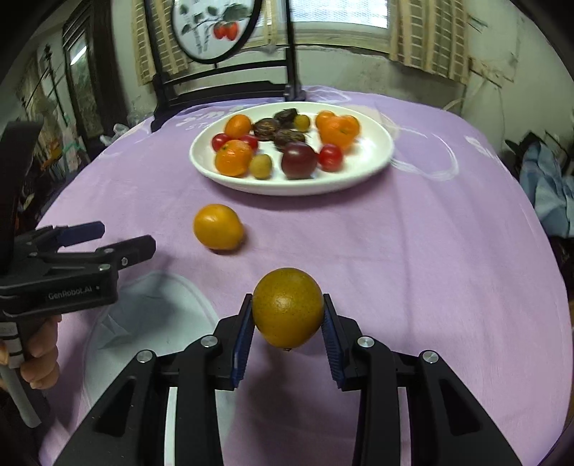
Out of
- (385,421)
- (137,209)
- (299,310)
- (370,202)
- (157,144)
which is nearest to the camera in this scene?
(385,421)

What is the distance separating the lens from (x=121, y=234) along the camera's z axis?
20.3 cm

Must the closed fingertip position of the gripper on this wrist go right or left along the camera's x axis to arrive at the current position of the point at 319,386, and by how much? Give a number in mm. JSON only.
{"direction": "right", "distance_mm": 18}

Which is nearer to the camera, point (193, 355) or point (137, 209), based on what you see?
point (193, 355)

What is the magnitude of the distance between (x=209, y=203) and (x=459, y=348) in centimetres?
26.2

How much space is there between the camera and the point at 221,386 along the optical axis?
6.2cm

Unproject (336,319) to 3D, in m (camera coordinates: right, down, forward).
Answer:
(0.022, 0.034, 0.094)

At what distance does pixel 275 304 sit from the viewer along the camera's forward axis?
0.096 meters

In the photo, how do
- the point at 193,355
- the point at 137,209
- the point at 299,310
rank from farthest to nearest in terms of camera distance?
the point at 137,209 > the point at 299,310 > the point at 193,355

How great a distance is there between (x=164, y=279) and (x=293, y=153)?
167 millimetres

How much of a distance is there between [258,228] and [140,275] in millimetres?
121

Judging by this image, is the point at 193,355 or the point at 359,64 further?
the point at 359,64

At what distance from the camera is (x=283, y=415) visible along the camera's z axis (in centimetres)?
10.3

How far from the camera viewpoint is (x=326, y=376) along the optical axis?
117 millimetres

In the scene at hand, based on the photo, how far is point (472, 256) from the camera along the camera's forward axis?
0.500ft

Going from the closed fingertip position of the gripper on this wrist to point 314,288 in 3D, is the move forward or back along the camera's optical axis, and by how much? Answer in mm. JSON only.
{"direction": "back", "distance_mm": 24}

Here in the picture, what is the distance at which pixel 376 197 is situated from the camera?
0.209 m

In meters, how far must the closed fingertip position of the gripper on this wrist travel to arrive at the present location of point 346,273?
0.055

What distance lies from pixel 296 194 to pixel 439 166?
208mm

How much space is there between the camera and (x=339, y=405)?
104mm

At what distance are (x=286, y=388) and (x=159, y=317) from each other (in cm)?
10.9

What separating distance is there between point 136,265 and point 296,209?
16.5cm

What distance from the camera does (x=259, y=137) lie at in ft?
0.928

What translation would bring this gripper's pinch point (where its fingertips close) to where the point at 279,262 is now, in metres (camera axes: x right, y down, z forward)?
(-0.008, -0.022, 0.043)

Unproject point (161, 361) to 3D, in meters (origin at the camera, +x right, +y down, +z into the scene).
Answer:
(-0.049, 0.046, 0.067)

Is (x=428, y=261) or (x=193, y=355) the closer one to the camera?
(x=193, y=355)

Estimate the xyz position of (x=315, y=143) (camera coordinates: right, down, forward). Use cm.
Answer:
(3.7, -13.9, 28.0)
